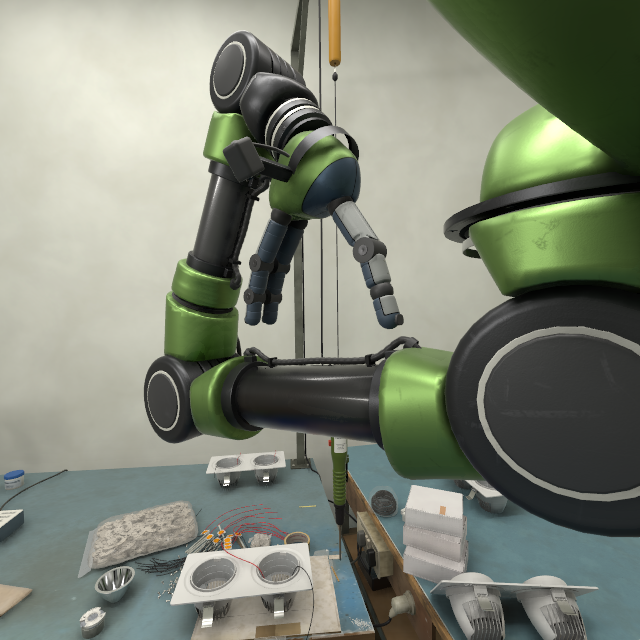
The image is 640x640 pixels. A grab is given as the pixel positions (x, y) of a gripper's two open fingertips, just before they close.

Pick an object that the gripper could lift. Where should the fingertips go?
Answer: [[90, 602], [139, 583]]

